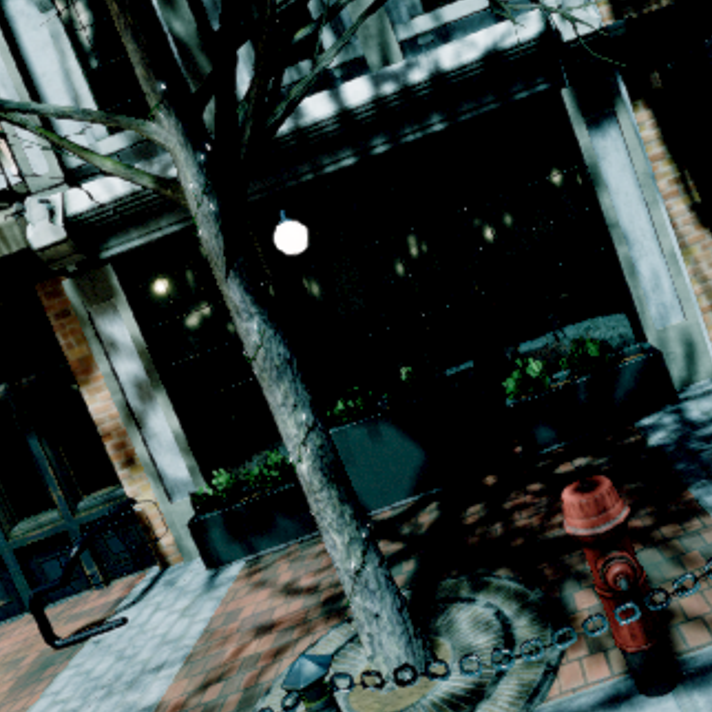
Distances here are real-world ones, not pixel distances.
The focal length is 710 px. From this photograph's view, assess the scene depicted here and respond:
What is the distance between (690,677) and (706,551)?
1031mm

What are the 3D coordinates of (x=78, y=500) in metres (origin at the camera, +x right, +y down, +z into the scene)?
(-2.74, 1.43, 7.90)

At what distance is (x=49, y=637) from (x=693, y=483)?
550 cm

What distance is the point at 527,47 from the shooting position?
5917mm

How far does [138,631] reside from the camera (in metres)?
6.37

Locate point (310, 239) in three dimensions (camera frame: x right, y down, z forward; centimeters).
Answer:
(-38, -116, 693)

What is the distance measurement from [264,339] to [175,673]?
9.47 ft

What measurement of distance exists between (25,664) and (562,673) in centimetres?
514

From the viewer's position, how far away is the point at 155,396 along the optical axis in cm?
735

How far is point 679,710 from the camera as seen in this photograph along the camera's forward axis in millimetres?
2923

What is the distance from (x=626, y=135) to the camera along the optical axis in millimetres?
5986

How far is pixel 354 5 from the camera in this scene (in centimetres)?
627

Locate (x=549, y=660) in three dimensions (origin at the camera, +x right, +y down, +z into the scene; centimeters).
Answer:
(100, 152, 360)

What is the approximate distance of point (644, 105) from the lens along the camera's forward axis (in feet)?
20.7

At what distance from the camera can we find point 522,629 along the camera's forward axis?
12.9 feet

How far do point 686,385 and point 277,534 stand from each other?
4034 mm

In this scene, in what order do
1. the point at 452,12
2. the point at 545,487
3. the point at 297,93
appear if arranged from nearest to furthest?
1. the point at 297,93
2. the point at 545,487
3. the point at 452,12

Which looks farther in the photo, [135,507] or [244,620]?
[135,507]

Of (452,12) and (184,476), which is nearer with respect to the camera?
(452,12)

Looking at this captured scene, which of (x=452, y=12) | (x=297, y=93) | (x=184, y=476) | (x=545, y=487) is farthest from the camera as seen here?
(x=184, y=476)

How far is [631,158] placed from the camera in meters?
6.05

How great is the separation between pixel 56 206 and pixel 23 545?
3528mm
